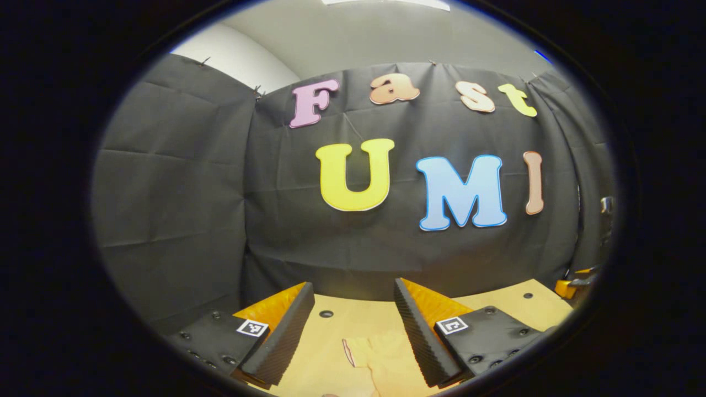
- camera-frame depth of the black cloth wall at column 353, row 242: 0.64 meters.
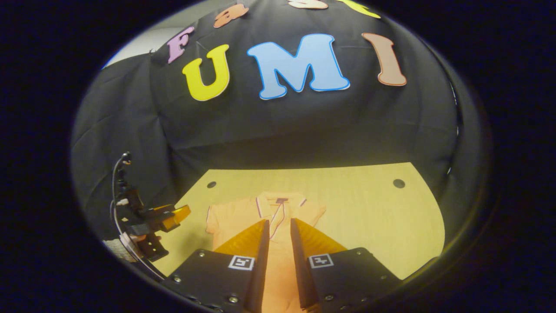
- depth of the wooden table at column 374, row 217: 0.31 meters.
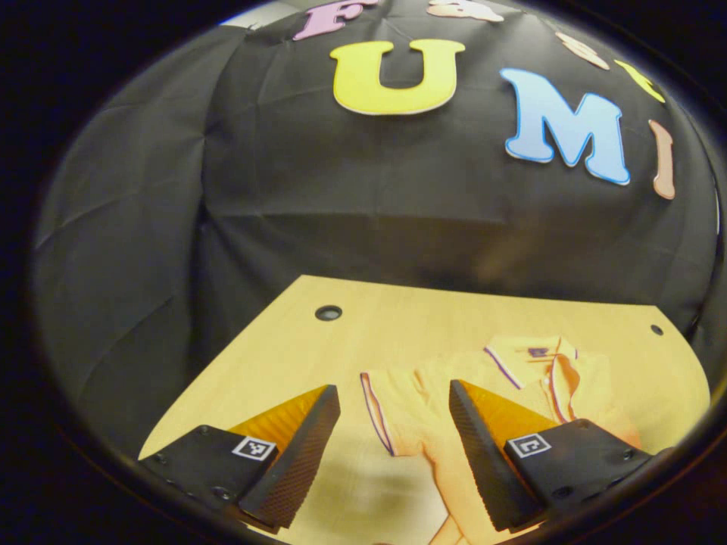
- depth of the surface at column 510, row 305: 0.50 meters.
